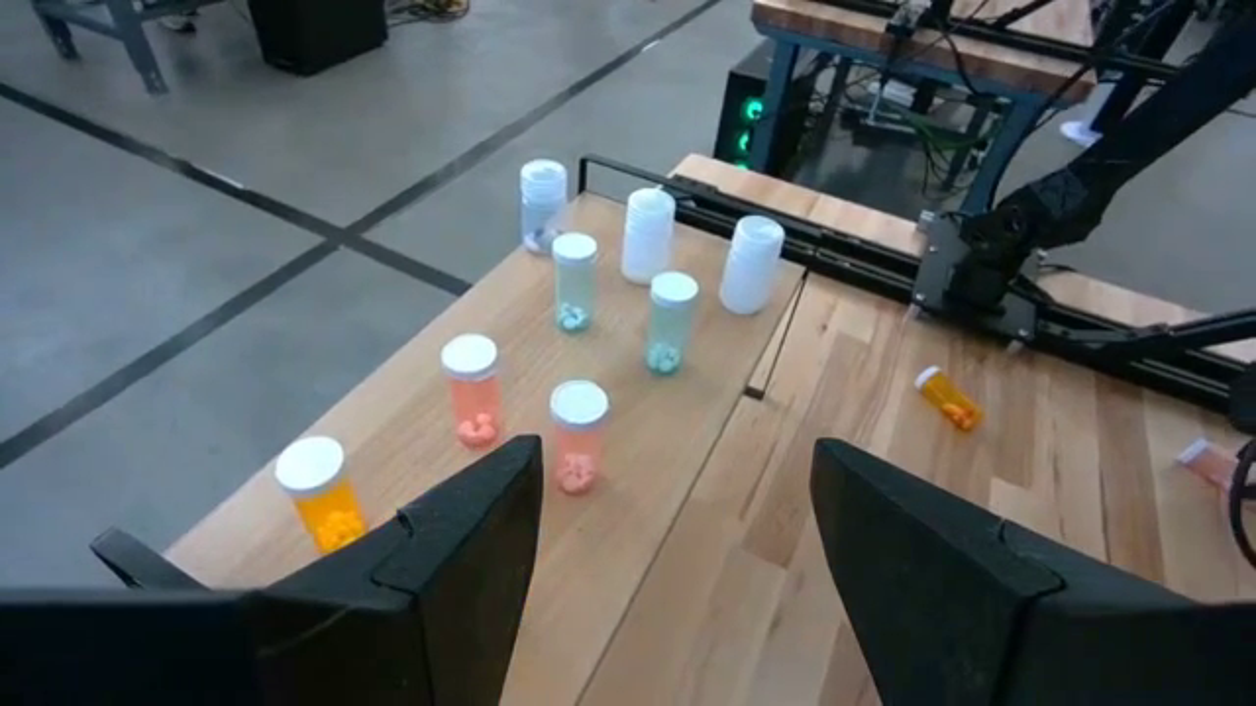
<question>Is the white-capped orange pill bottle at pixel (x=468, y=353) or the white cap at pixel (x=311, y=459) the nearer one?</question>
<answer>The white cap.</answer>
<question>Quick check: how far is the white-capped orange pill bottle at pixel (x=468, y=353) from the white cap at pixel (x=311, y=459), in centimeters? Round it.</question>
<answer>Roughly 8 cm.</answer>
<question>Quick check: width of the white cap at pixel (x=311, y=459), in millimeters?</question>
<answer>Roughly 26 mm.</answer>
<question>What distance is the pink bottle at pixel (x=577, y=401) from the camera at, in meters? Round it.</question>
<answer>Roughly 0.30 m.</answer>
